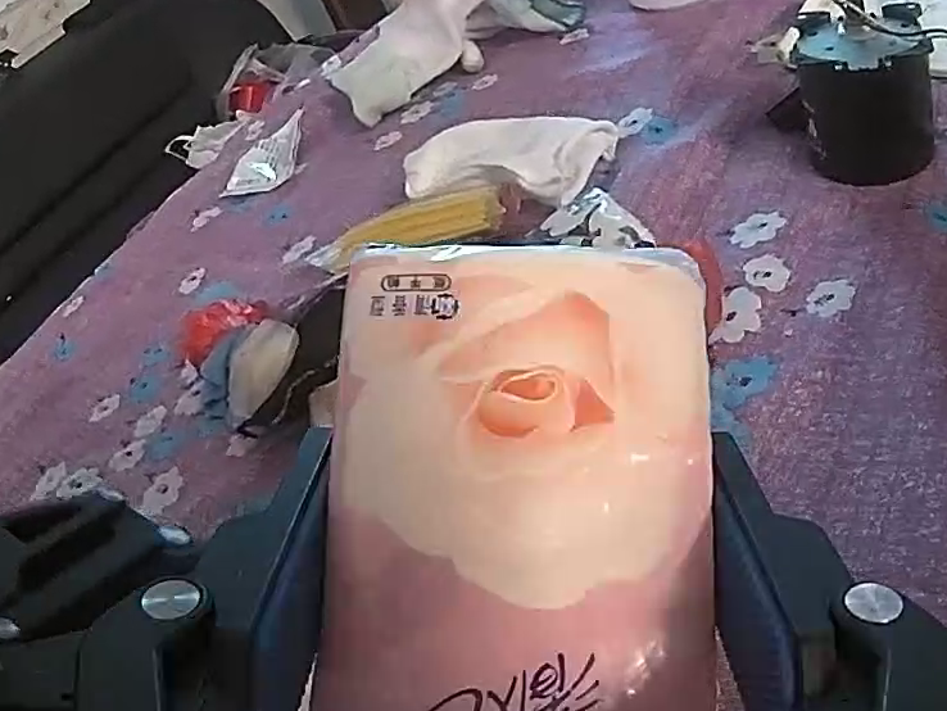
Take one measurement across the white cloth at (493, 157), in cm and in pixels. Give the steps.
Physical size ~ 10.0 cm
Edge pixels: (410, 153), (599, 163)
Size in pixels = sqrt((599 - 410)**2 + (163 - 153)**2) = 189 px
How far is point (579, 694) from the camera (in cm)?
8.9
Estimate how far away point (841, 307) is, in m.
0.255
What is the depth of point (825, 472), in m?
0.205
